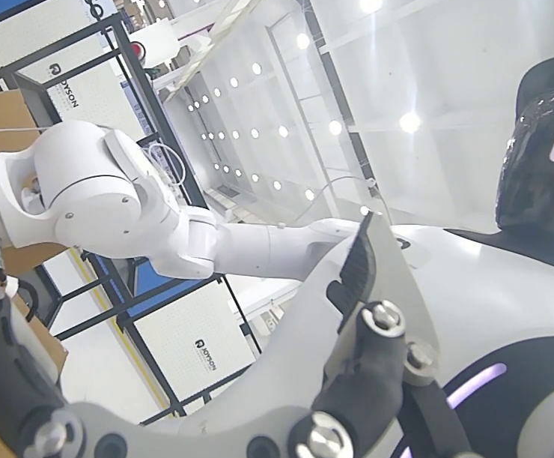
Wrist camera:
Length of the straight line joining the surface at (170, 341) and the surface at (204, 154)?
4.57 metres
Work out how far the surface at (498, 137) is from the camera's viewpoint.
4.67 metres
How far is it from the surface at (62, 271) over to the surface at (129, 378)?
1.10 metres
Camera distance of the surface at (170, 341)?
3.47 metres
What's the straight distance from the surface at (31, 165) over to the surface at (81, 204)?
0.07 metres
